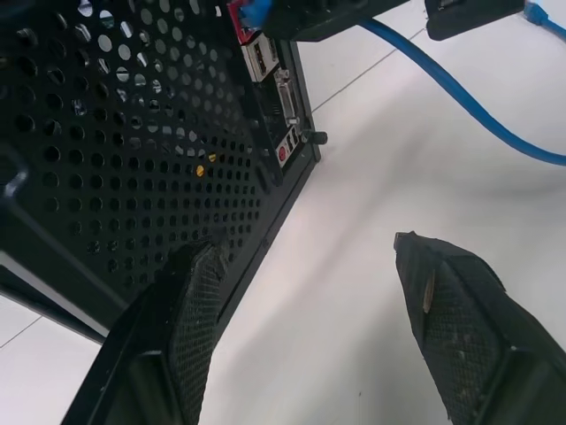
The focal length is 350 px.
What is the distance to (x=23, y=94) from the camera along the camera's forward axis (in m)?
0.09

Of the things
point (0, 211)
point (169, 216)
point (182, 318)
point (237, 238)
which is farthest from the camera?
point (237, 238)

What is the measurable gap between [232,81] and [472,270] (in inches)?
5.31

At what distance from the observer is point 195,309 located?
7.6 centimetres

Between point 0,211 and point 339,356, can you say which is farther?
point 339,356

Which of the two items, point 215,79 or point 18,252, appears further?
point 215,79

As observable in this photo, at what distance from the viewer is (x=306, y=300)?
0.640 feet

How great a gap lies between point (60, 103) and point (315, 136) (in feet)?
0.59

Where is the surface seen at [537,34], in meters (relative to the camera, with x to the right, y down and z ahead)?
(0.236, -0.167, 0.319)

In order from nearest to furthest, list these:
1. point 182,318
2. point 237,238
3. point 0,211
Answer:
point 182,318 < point 0,211 < point 237,238

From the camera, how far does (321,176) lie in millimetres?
265

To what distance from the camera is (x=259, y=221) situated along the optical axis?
8.26 inches

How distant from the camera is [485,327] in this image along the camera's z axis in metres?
0.06

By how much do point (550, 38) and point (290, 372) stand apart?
0.36m

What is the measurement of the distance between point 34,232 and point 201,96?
3.28 inches

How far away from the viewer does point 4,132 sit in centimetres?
8.7

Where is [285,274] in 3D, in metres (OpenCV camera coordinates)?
(0.001, 0.037, 0.211)

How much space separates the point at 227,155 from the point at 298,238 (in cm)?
8.1

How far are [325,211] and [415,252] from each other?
150 mm

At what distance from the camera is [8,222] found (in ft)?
0.30

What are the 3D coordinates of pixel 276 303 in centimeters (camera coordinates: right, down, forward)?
(-0.4, 5.1, 19.8)

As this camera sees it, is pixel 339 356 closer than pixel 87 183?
No

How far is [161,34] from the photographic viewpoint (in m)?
0.12
